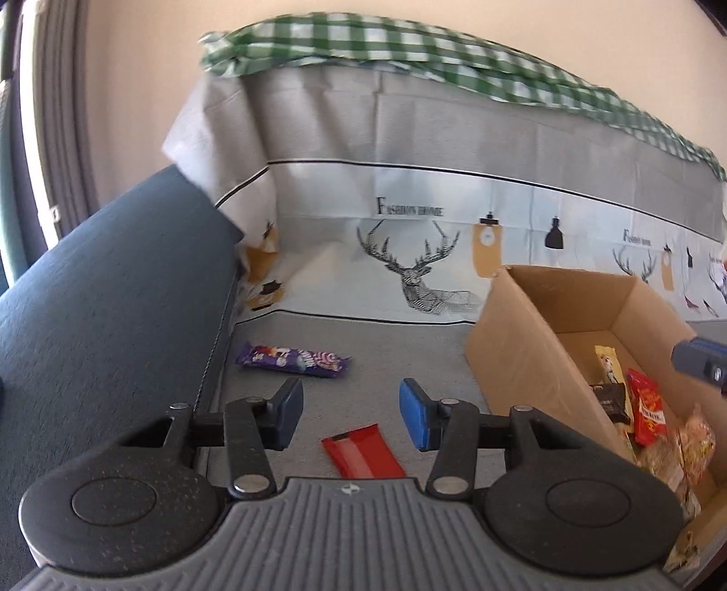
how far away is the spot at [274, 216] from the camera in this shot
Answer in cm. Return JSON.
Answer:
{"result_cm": 47.6}
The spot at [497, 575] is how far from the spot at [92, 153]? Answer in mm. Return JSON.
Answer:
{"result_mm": 967}
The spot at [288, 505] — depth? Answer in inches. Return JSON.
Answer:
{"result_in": 2.1}
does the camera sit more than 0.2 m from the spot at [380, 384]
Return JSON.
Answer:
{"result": true}
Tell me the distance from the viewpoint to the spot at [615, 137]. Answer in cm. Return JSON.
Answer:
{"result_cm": 52.6}
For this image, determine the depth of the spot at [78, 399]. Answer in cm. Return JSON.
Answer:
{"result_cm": 13.0}
